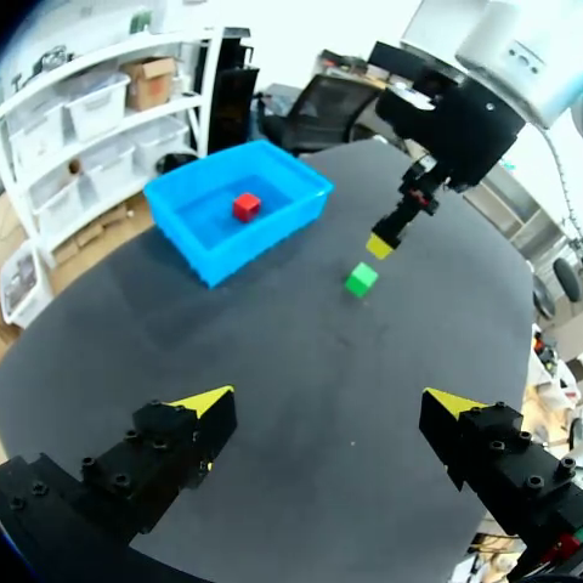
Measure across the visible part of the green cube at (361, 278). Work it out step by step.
Physical size ≈ 4.4 cm
Edge pixels: (351, 292), (371, 267)
Apparent size = √((371 - 351)² + (292 - 267)²) = 32 px
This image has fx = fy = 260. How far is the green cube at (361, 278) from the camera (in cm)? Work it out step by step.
Distance = focal length × physical size / apparent size = 260 × 4.4 / 32 = 35.8 cm
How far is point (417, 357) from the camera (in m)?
0.340
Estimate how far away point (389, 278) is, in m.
0.399
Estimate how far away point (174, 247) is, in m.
0.303
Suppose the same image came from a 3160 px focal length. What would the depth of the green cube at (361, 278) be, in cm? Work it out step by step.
Distance = focal length × physical size / apparent size = 3160 × 4.4 / 32 = 434.5 cm
